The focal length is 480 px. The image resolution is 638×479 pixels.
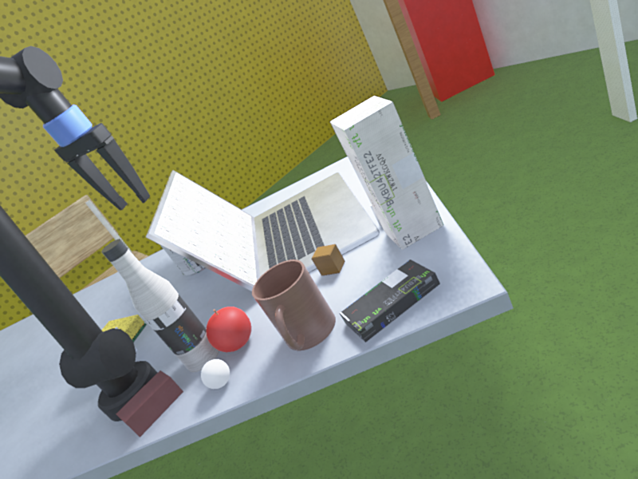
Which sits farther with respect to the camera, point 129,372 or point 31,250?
point 129,372

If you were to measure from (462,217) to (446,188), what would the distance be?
0.349m

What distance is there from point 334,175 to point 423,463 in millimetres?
871

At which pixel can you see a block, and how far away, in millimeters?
[150, 403], 680 millimeters

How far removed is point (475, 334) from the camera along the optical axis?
1661 mm

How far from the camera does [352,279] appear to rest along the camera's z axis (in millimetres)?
746

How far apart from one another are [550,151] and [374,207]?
1976 mm

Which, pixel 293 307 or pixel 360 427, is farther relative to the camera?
pixel 360 427

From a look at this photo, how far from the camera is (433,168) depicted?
284.3 centimetres

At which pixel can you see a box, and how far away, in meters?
[389, 299], 0.626 meters

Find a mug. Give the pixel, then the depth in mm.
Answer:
(294,305), 623 mm

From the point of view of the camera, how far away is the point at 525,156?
2.459 metres

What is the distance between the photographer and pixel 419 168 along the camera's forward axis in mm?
699

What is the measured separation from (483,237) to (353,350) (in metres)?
1.620

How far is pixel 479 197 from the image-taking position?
2349mm

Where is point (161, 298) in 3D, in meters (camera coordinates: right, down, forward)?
(-0.225, 0.084, 0.681)

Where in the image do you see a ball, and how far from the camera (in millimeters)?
(215, 374), 657 millimeters

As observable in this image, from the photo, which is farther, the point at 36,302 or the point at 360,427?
the point at 360,427

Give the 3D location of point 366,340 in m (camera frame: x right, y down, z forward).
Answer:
(0.061, 0.129, 0.613)

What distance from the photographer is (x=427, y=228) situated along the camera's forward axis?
2.434 ft

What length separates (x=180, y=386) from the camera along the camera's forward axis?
72.7 cm
